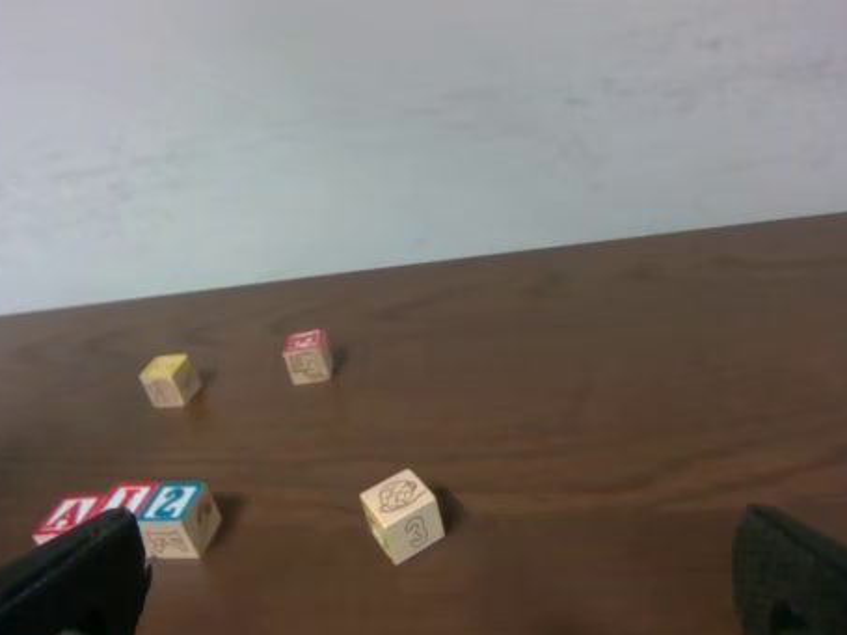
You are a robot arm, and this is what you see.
L/R offset to the red-lettered block at pixel (x=75, y=505) from the tips, in cm? Round it.
=> 21 left
In the approach direction, what's the distance between the fingertips and the pale block at pixel (x=399, y=501), in cm? Round it.
=> 17
In gripper-forward terms, how far away is the red-lettered block at pixel (x=75, y=505) from the tips, in cm? Round it.
=> 20
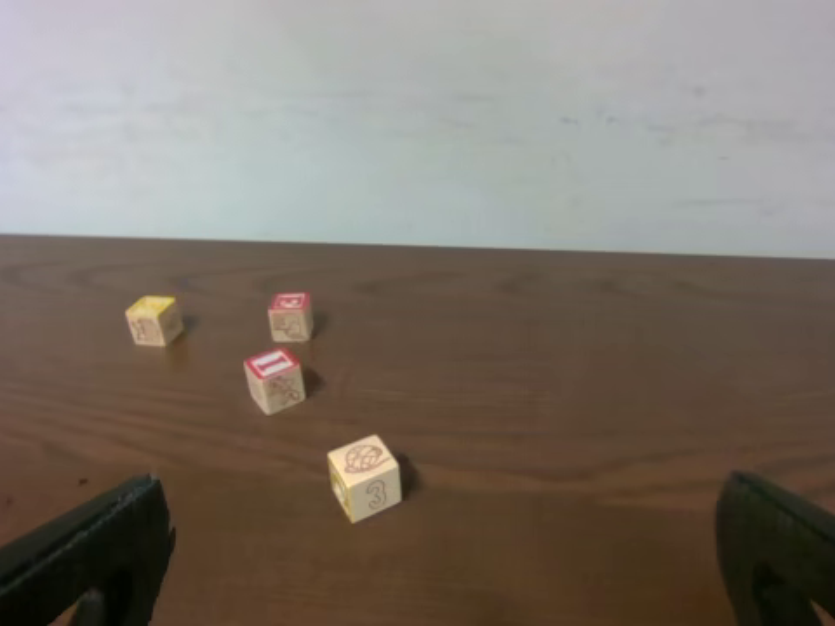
L/R offset to the red-lettered block at pixel (x=289, y=312) from the tips, in cm? Round it.
=> 12 left
In the approach direction, what's the distance between the fingertips and the pale block at pixel (x=362, y=461), in cm? Round it.
=> 17
In gripper-forward terms, how far away is the red-lettered block at pixel (x=289, y=312) from the tips, in cm? Round it.
=> 34
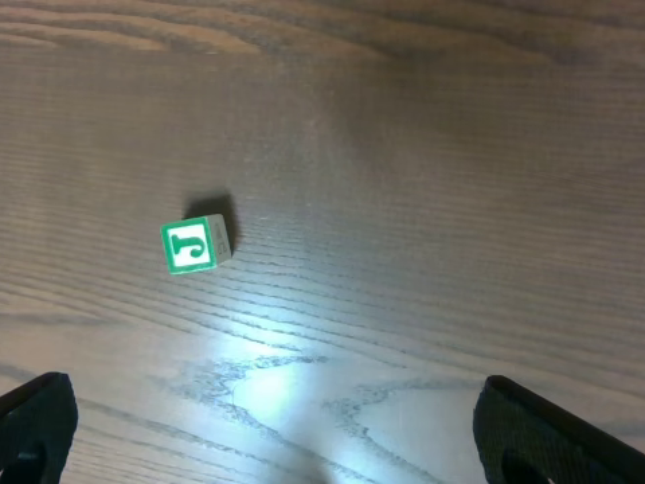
L/R offset to the green block from the tips, in cm? Round it.
=> 4 left
In the approach direction, what's the distance between the fingertips and the green block, in cm? Round it.
=> 15
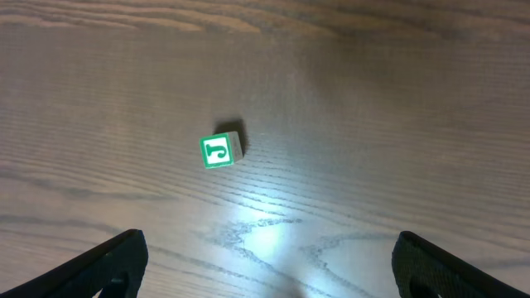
L/R offset to the green block from the tips, in cm? Round it.
=> 4 left
In the approach direction, what's the distance between the fingertips and the green block, in cm? Round it.
=> 15
